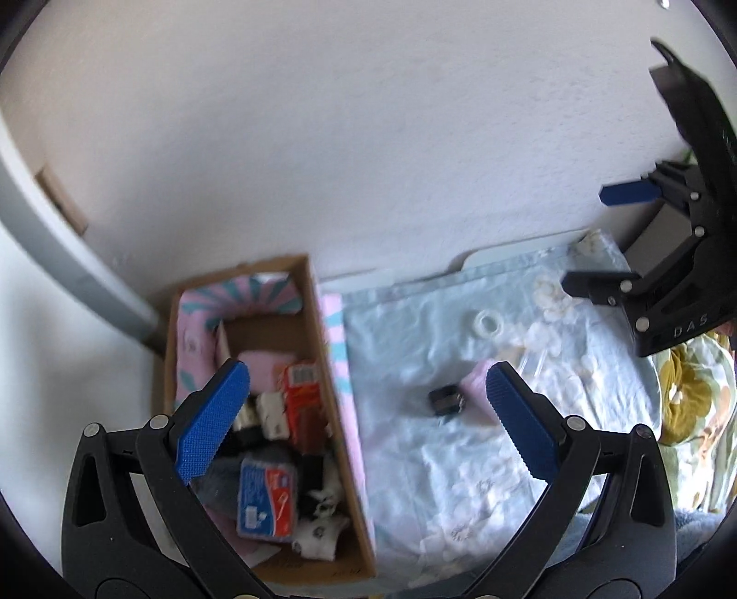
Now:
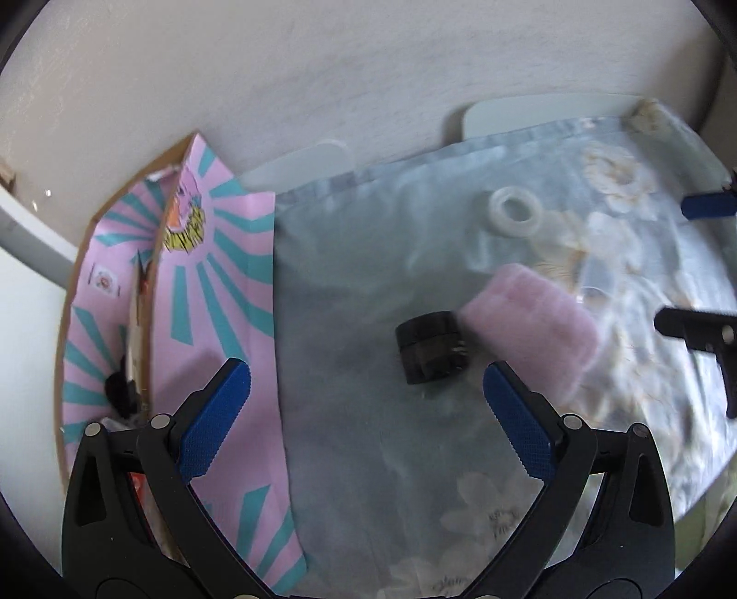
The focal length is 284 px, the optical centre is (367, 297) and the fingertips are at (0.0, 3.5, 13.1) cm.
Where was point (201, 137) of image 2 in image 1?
[309, 258]
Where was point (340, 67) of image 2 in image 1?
[410, 231]
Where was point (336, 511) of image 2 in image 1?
[395, 492]
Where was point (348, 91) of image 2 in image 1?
[408, 243]
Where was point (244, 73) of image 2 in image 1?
[353, 224]
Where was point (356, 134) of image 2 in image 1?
[401, 265]
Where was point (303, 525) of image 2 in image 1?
[374, 505]
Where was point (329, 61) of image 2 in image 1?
[406, 227]
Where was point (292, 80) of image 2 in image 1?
[379, 235]
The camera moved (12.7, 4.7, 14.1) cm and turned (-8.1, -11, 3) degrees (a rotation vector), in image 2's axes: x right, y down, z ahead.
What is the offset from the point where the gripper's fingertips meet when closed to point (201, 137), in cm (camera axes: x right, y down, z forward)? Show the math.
Match in image 1: (309, 258)
Lens distortion: too large to triangulate
Depth by eye ≈ 18.6 cm
Right of the camera ≈ -14.4 cm
Down from the camera ≈ -13.9 cm
Offset = (right, down, depth) - fingertips = (-14.4, -13.9, 18.6) - (0.0, 3.5, 13.1) = (-14.4, -17.4, 5.5) cm
Between the fingers? no
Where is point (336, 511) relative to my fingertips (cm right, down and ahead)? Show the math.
Match in image 1: (395, 492)
Lens distortion: too large to triangulate
Depth by eye ≈ 16.3 cm
Right of the camera ≈ -2.2 cm
Down from the camera ≈ 15.6 cm
Offset = (right, down, depth) - fingertips = (-2.2, 15.6, 16.3) - (0.0, 3.5, 13.1) = (-2.2, 12.1, 3.2) cm
Between the fingers? no
